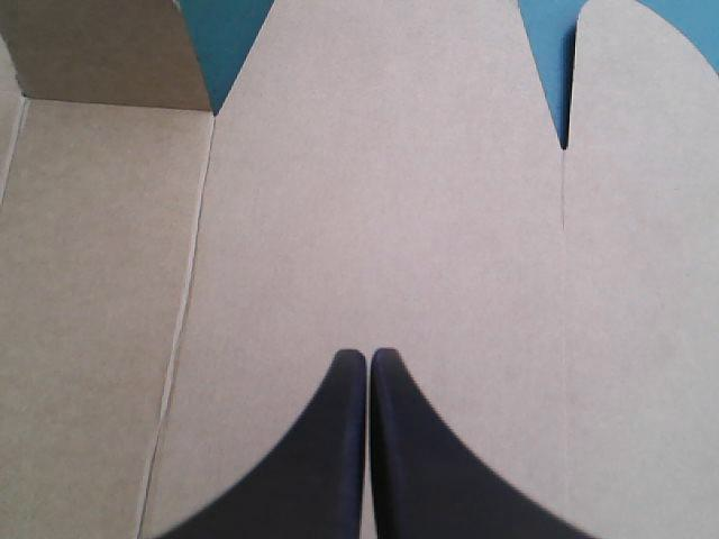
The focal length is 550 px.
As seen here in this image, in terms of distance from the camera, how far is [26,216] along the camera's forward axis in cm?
27.0

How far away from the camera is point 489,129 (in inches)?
11.64

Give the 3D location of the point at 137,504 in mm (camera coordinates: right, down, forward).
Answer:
(-94, 112, 240)

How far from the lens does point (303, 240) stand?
27.4 centimetres

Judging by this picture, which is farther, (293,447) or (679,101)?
(679,101)

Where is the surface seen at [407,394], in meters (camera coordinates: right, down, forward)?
(0.009, 0.026, 0.097)

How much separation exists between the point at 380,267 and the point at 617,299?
118 millimetres

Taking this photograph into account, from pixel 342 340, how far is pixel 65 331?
12.7 cm

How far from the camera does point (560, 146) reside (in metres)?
0.295

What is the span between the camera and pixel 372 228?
278 mm

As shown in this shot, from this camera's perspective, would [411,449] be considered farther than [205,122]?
No

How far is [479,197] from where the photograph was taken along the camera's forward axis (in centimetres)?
28.6

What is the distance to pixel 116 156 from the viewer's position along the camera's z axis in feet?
0.919

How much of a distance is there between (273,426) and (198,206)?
0.367 feet

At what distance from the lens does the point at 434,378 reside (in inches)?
10.28

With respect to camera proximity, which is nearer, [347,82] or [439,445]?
[439,445]

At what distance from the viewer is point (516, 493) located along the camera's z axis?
2.73 inches

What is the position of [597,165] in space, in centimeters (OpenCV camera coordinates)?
(12.6, -4.1, 29.4)

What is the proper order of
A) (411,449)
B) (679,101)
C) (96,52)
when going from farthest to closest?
(679,101)
(96,52)
(411,449)

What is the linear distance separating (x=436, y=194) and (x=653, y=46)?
15.3 cm

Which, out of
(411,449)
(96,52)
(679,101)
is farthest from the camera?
(679,101)

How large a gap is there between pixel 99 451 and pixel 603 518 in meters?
0.225

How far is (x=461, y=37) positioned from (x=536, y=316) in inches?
6.17
